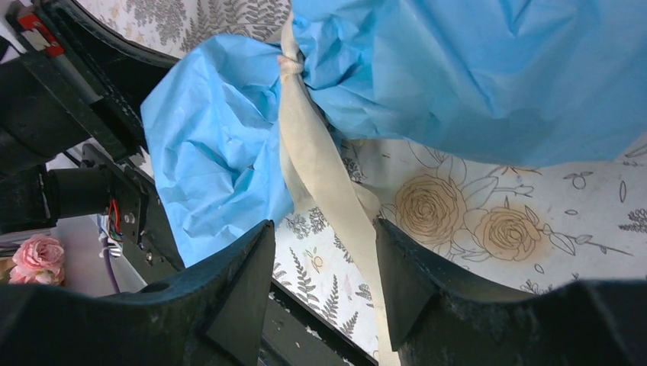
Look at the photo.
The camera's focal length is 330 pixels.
Please report the distance between the fingertips and the crinkled blue paper located at (500,80). Answer: 0.089 metres
How far is the cream ribbon located at (322,187) from the end of the gripper fingers? Answer: 0.026 metres
